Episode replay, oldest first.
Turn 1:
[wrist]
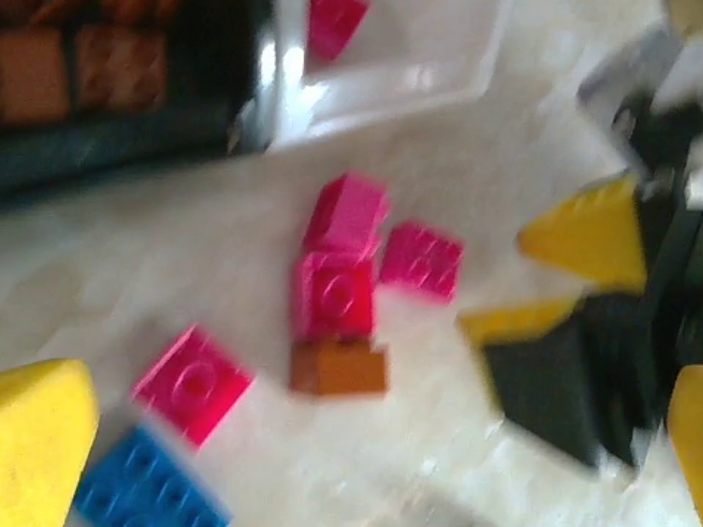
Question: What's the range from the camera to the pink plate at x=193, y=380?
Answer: 20.7cm

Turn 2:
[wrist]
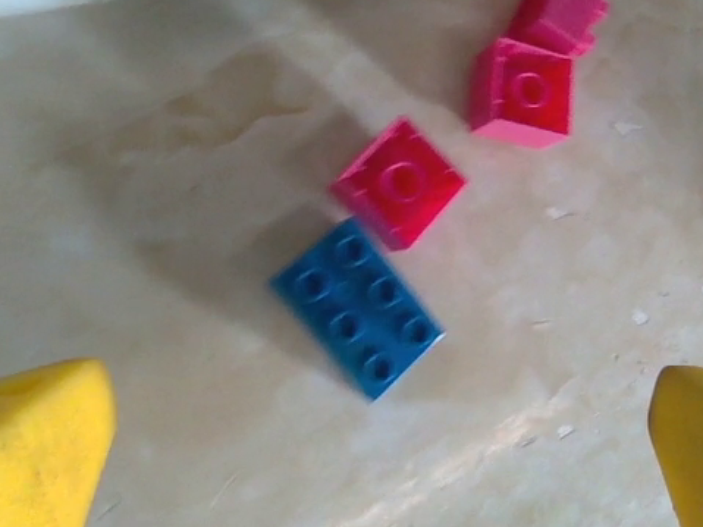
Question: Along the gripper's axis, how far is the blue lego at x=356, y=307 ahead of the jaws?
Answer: 7.1cm

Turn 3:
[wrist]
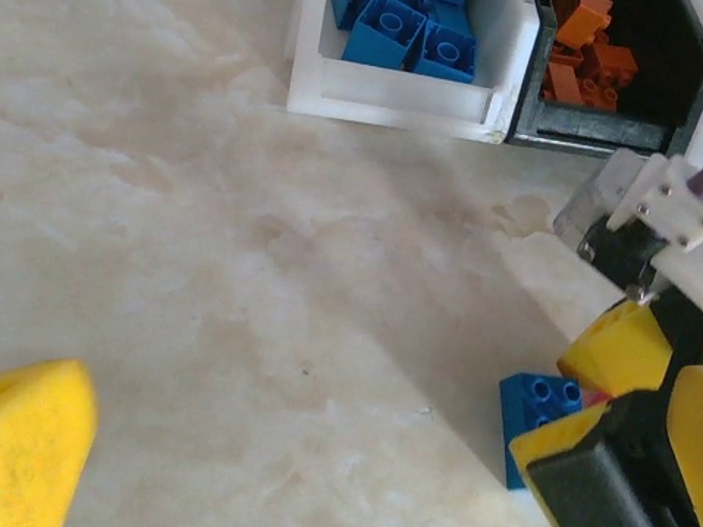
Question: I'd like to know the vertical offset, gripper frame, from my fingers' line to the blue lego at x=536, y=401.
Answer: Down by 12.8cm

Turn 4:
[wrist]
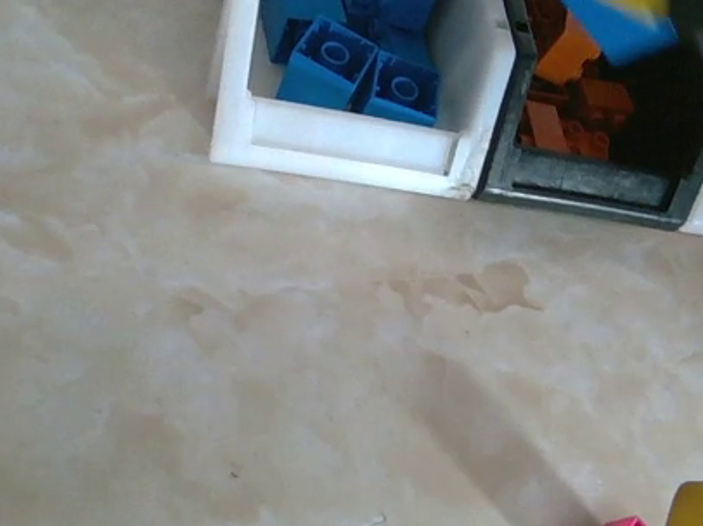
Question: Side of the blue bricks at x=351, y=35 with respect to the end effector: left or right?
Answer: Right

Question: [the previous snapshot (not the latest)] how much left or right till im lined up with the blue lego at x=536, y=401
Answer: Right by 6.9cm

